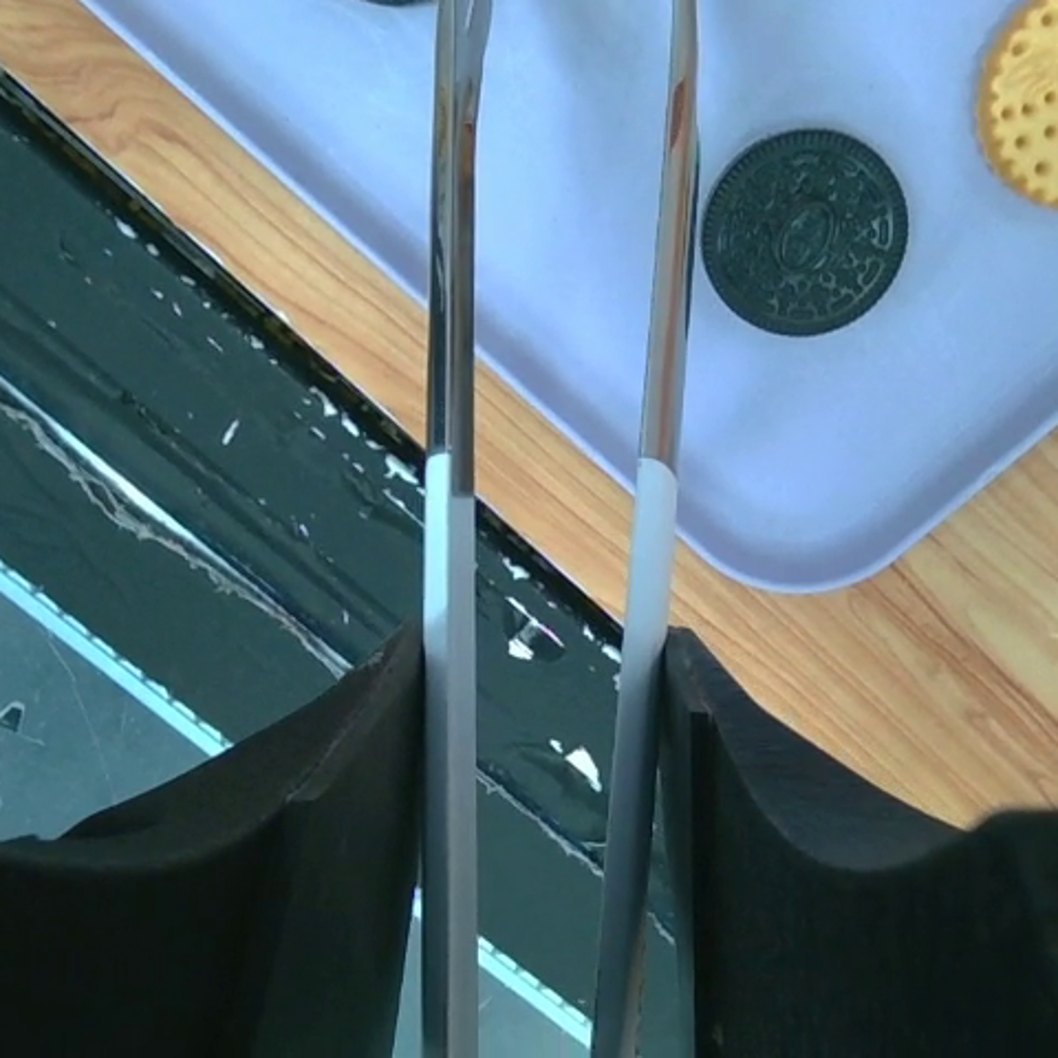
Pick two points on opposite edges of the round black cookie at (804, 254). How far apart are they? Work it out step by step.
Physical size ≈ 4.5 cm
Edge pixels: (804, 131), (804, 336)
Apparent size = 336 - 131 = 205 px
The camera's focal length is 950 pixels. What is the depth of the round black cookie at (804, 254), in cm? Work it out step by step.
Depth = focal length · physical size / apparent size = 950 · 4.5 / 205 = 20.9 cm
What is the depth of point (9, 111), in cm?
24.6
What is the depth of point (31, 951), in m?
0.044
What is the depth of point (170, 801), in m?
0.080
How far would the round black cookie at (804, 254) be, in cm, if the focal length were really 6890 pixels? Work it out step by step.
Depth = focal length · physical size / apparent size = 6890 · 4.5 / 205 = 151.2 cm
